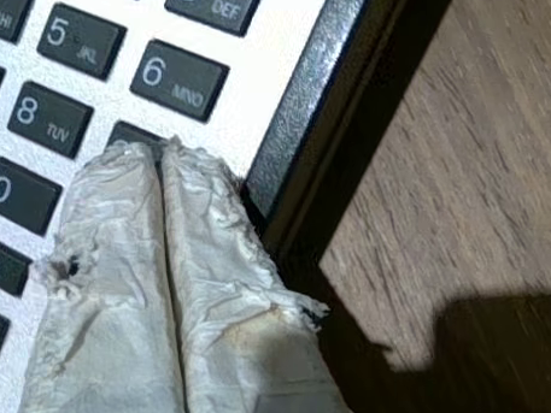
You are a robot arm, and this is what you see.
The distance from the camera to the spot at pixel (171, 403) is 0.079 m.
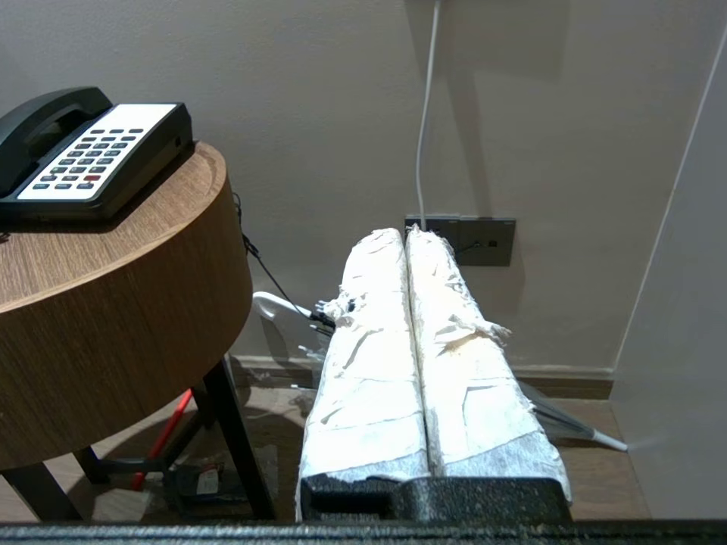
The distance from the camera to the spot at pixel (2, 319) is 0.335 m.
